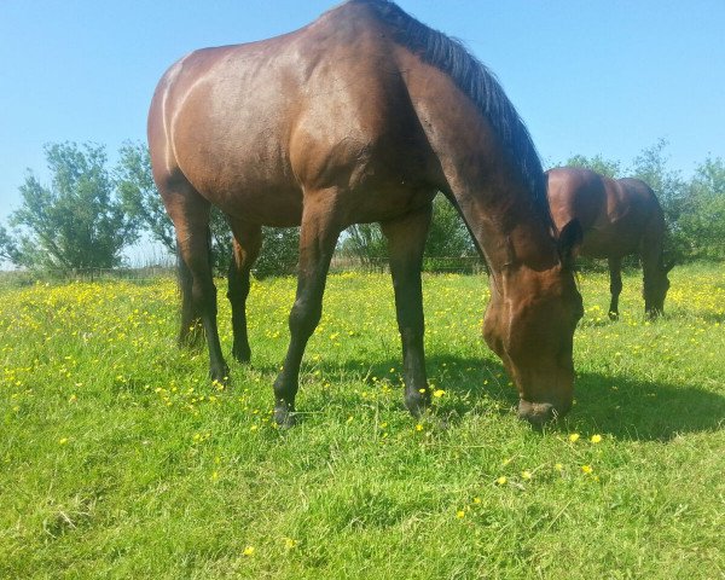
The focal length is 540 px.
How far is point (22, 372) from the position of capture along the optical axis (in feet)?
14.4

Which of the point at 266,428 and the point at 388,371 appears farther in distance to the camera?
the point at 388,371

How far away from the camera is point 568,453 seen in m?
3.04

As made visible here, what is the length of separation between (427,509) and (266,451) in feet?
3.53

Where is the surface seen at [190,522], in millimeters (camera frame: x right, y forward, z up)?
(-773, 2424, -1044)

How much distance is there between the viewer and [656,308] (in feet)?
27.6

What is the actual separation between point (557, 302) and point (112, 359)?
3784mm

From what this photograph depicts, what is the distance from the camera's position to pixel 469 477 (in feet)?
8.96

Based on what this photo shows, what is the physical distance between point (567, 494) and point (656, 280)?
708cm

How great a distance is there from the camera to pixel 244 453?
310cm

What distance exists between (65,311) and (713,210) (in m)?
40.8

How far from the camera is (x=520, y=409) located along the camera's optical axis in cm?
332

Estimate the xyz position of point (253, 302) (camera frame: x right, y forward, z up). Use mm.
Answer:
(-2026, 10008, -235)

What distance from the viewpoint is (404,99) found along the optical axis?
11.0ft

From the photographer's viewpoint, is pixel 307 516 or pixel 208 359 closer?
pixel 307 516

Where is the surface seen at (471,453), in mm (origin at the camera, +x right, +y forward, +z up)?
(617, 3049, -924)

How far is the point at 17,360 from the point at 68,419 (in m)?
1.64

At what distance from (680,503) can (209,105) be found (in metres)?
4.02

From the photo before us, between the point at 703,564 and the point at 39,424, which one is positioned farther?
the point at 39,424

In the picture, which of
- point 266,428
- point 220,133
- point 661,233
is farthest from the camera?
point 661,233

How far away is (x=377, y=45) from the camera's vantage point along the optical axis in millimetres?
3486

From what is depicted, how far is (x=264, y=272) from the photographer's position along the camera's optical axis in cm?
2283

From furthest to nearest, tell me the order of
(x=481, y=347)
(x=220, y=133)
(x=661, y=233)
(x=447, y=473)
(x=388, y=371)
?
(x=661, y=233)
(x=481, y=347)
(x=388, y=371)
(x=220, y=133)
(x=447, y=473)
